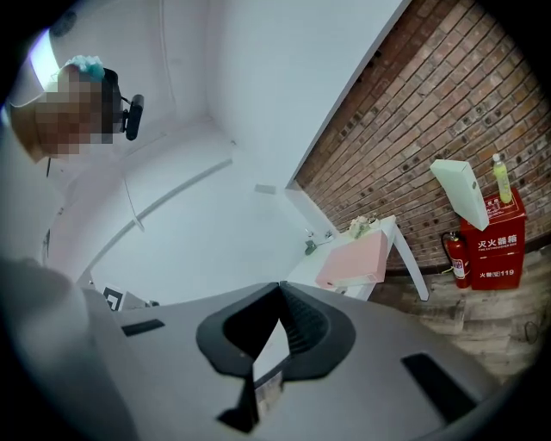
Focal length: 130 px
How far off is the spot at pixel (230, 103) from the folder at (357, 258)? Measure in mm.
1740 millimeters

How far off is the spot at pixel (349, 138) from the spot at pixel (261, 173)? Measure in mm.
963 millimeters

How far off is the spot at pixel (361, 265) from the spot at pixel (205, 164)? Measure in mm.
1698 millimeters

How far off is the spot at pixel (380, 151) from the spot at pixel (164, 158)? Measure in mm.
2166 millimeters

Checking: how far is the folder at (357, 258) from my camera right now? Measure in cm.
48.1 centimeters

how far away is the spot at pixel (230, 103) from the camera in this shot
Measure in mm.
1079 millimeters

